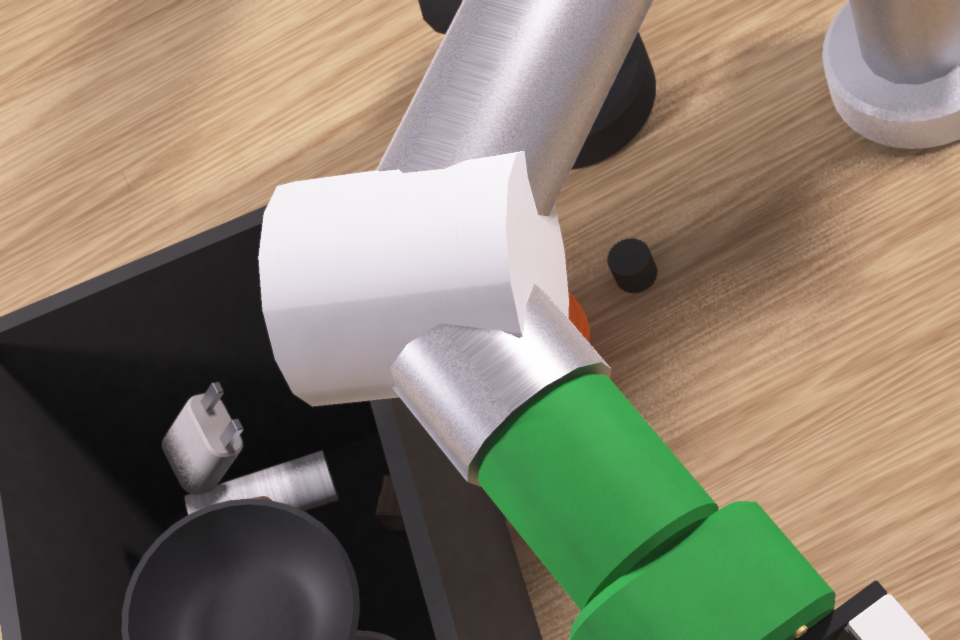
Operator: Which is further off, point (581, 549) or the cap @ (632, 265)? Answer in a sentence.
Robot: The farther one is the cap @ (632, 265).
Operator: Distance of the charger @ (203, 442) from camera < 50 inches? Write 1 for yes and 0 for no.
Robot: 1
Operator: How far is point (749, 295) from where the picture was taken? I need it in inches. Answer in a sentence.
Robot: Its depth is about 43.8 inches.
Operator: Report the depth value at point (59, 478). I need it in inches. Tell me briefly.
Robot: Around 39.7 inches.
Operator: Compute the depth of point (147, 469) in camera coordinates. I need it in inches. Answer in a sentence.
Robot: Point (147, 469) sits about 43.6 inches away.
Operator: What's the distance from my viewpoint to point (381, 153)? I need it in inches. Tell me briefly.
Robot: Roughly 48.9 inches.
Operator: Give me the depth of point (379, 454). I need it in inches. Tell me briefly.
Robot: Around 44.5 inches.
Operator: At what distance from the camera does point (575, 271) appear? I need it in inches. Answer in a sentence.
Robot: Point (575, 271) sits about 45.5 inches away.
